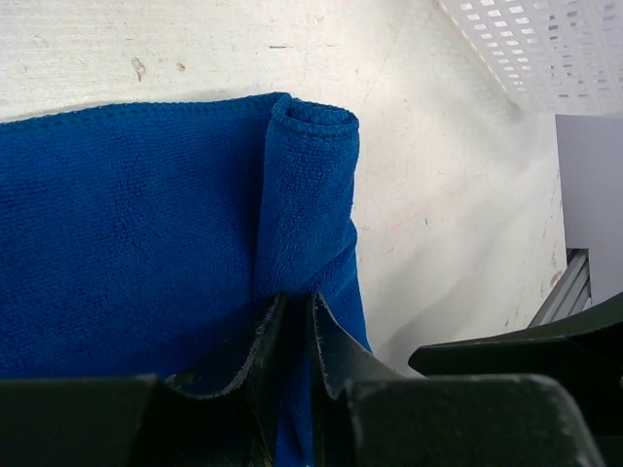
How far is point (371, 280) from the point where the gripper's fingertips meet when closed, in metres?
0.072

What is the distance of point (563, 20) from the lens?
214 millimetres

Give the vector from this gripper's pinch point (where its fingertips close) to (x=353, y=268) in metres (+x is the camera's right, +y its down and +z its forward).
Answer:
(0.024, -0.011, 0.020)

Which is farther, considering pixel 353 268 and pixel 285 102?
pixel 353 268

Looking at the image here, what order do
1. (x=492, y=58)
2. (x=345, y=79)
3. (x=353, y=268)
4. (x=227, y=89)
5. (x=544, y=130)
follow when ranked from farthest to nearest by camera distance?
1. (x=544, y=130)
2. (x=492, y=58)
3. (x=345, y=79)
4. (x=353, y=268)
5. (x=227, y=89)

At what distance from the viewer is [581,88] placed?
270 millimetres

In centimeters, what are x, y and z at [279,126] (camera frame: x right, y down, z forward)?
(-1.2, -3.4, 11.9)

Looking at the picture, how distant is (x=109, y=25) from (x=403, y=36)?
0.169 m

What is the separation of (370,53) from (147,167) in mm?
145

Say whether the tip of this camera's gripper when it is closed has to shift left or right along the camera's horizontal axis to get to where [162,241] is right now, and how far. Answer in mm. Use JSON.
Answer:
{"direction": "left", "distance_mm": 41}

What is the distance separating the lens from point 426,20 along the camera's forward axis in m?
0.244

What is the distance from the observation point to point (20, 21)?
0.104m

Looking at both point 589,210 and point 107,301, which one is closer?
point 107,301

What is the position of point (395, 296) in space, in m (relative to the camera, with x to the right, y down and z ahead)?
(0.046, 0.035, 0.226)

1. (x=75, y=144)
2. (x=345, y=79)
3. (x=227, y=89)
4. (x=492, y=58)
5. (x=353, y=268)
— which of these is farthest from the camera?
(x=492, y=58)

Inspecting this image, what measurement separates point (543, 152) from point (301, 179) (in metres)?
0.389

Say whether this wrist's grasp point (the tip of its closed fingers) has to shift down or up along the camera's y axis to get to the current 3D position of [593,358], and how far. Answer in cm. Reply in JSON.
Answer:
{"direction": "down", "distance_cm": 3.1}

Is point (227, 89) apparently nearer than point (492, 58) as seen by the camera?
Yes

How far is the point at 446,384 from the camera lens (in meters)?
0.033

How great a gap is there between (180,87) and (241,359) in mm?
100

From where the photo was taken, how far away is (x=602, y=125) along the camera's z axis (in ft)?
1.509

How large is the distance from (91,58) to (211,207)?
0.058 meters

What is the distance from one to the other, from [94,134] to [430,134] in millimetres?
202

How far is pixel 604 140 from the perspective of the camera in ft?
1.523

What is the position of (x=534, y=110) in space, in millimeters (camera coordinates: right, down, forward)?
(193, -112, 334)

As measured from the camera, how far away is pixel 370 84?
20.6 cm

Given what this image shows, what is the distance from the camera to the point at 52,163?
0.099 meters
